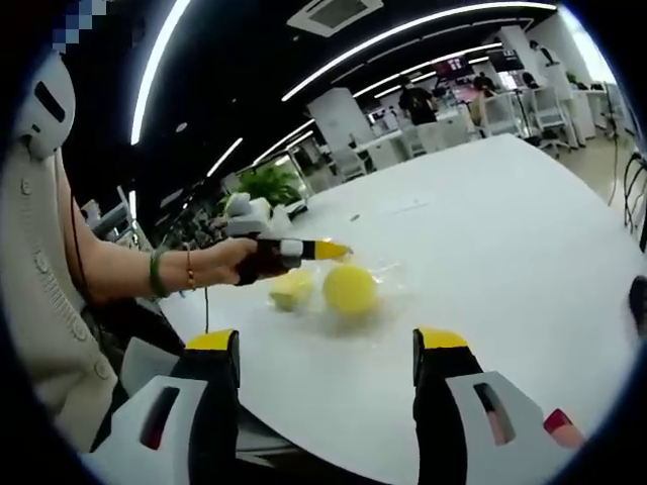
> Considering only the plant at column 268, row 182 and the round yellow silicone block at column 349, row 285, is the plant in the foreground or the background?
The background.
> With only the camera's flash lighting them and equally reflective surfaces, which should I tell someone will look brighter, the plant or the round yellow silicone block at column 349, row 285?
The round yellow silicone block.
